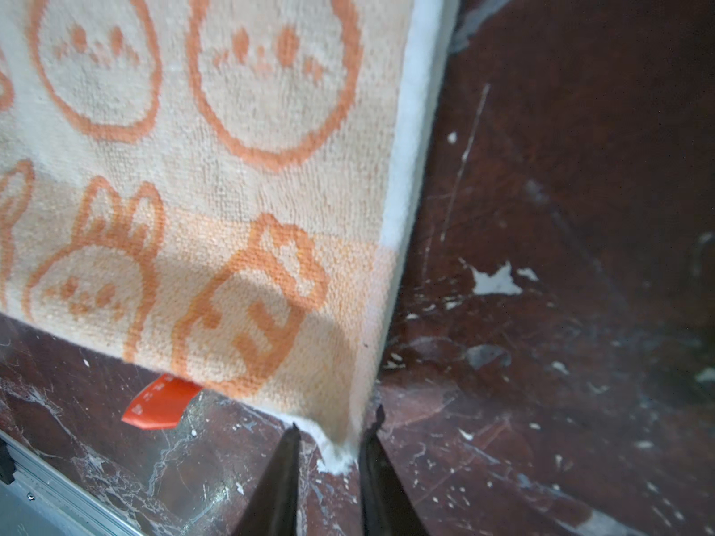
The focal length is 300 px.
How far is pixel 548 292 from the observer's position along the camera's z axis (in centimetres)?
8.5

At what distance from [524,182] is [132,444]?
0.847 ft

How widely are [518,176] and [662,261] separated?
0.117 feet

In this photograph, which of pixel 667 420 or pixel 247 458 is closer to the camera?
pixel 667 420

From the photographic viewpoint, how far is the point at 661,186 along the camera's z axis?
71mm

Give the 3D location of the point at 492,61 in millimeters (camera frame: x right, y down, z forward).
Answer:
(29, -42, 70)

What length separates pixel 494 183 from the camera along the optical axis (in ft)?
0.258

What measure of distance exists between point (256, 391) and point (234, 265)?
0.124 feet

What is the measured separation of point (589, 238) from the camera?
0.078 m

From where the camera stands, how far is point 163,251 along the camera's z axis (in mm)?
98

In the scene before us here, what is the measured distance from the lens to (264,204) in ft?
0.281

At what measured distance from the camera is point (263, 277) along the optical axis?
0.093 metres

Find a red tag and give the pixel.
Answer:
(160,408)

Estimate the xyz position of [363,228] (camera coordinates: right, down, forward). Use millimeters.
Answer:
(1, -10, 82)

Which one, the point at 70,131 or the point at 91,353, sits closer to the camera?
the point at 70,131

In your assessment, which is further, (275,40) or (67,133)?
(67,133)

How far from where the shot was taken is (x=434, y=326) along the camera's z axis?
0.097m

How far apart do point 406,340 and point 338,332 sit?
2.4cm
